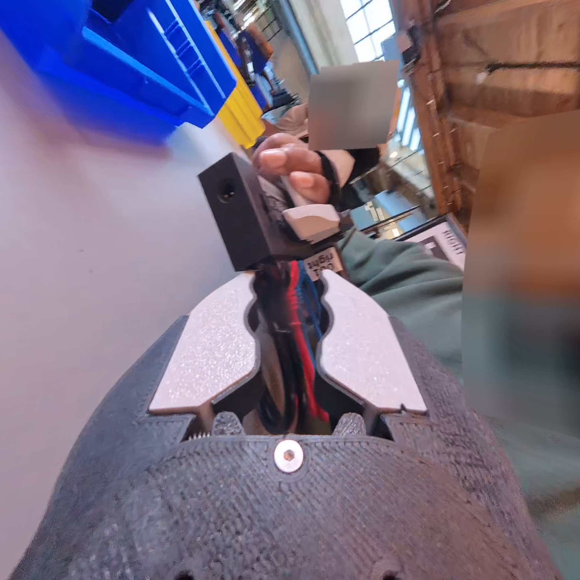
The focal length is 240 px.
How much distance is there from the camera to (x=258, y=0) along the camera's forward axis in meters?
4.635

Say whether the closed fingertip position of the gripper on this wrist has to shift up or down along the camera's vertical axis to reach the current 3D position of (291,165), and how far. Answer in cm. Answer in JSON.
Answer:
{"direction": "up", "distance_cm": 7.6}

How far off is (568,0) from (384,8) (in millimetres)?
3217

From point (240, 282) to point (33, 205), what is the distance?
0.432 ft

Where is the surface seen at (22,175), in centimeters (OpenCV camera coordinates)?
(-15.3, -6.5, 13.9)

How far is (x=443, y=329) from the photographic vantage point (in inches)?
11.02

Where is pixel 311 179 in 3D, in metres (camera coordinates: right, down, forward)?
(0.015, -0.073, 0.162)

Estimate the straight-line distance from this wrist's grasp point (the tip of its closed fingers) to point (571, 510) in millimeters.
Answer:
258

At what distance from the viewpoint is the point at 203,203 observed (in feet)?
1.020

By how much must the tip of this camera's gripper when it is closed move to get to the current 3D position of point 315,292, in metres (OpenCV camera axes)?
(0.019, 0.011, 0.036)

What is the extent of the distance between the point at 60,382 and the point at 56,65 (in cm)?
22.3

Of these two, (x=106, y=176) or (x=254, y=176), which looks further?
(x=106, y=176)

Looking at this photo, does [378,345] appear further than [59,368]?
No

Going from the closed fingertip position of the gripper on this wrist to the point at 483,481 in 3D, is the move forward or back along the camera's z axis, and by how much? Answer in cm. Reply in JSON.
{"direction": "back", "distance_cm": 9.4}

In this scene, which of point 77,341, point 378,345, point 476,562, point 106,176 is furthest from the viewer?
point 106,176

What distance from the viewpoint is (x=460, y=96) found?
3955 mm

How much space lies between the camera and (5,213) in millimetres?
124

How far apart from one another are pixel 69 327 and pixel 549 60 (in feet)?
14.688

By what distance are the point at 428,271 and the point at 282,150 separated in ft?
0.986

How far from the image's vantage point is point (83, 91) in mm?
214

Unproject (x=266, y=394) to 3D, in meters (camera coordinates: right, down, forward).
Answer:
(-0.017, 0.075, 0.176)

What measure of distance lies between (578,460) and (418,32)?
543.4cm

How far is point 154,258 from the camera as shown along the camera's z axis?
19.8 centimetres

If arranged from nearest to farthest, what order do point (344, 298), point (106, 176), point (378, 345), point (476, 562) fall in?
point (476, 562) → point (378, 345) → point (344, 298) → point (106, 176)

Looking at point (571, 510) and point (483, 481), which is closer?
point (483, 481)

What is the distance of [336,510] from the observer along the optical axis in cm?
4.3

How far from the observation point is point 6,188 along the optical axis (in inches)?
5.09
